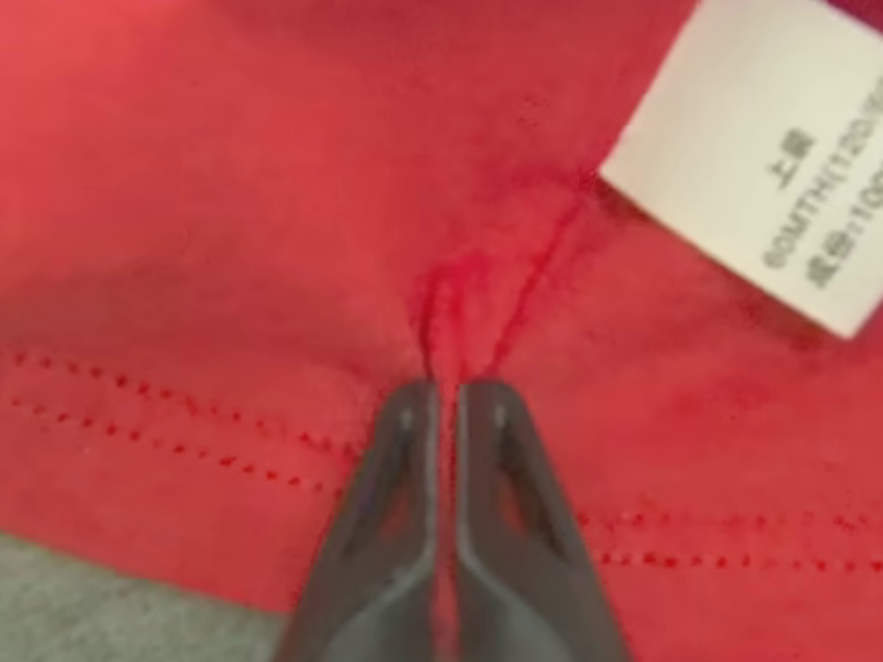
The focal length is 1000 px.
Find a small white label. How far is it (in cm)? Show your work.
Location: (805, 150)
Edges: (728, 268), (876, 33)
Apparent size = √((876 − 728)² + (268 − 33)²) = 278 px
Physical size ≈ 2.4 cm
Depth = focal length × physical size ÷ apparent size = 1000 × 2.4 ÷ 278 = 8.6 cm
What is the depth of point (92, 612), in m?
0.09
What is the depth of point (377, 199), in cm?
9.0
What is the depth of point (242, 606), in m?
0.09
